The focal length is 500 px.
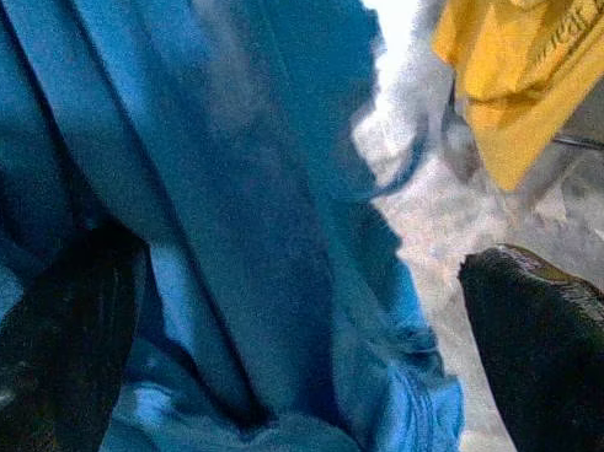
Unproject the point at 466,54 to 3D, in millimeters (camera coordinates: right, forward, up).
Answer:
(239, 750, 250)

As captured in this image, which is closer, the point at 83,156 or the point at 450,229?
the point at 83,156

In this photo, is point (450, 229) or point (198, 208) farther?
point (450, 229)

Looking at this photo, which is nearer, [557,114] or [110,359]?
[110,359]

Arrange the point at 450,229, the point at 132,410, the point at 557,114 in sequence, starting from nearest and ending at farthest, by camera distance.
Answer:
the point at 132,410, the point at 557,114, the point at 450,229

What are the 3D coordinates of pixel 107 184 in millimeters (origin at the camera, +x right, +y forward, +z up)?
(-33, 82, 7)

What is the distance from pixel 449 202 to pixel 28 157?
99.7 cm

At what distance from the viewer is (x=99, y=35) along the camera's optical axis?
7.4 centimetres

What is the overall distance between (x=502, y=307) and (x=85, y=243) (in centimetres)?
7.4

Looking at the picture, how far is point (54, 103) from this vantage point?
0.076 meters

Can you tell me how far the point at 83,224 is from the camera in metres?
0.086

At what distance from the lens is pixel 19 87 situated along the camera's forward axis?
7.7cm

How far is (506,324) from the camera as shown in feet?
0.291

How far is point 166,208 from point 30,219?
0.94 inches

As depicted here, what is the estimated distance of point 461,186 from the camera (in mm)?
1048

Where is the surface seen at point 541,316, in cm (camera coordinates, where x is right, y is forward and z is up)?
(3.7, 7.8, -1.4)

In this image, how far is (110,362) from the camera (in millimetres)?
75

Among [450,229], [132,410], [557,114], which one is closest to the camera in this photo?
[132,410]

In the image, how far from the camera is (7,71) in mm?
76

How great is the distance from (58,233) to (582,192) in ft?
3.675

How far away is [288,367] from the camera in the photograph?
4.14 inches

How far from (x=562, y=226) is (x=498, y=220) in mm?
116
